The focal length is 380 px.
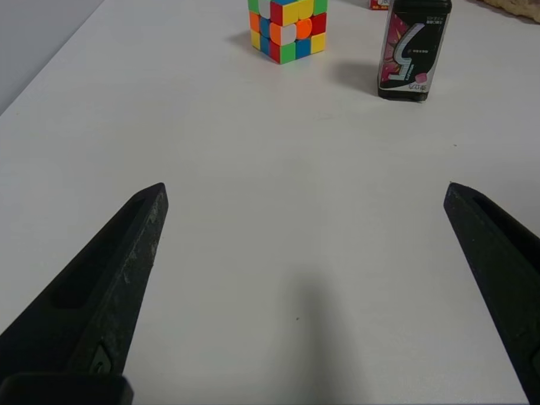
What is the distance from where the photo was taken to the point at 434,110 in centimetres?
30.4

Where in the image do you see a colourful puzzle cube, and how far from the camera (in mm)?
[288,24], 342 mm

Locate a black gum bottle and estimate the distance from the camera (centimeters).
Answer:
(414,47), 28.0 centimeters

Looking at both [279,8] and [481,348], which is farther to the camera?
[279,8]

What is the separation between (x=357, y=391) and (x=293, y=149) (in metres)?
0.167

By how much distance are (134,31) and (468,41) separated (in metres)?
0.367

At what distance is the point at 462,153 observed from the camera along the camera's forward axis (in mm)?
266

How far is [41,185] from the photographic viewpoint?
259 millimetres

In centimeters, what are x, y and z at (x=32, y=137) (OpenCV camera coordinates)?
(-18.7, -5.1, 29.8)

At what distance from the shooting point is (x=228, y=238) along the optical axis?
0.724 feet

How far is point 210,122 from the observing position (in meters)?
0.304

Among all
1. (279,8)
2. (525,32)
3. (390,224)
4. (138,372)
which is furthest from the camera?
(525,32)

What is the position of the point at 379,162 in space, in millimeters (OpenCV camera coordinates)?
(76, -28, 263)

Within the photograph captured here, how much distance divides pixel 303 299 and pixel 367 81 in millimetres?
227

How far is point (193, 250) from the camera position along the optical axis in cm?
21.6

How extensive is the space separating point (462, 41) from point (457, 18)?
64 mm

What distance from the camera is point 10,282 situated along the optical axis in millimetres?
205

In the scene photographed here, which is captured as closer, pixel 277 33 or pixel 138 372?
pixel 138 372

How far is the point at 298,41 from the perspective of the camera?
360 mm
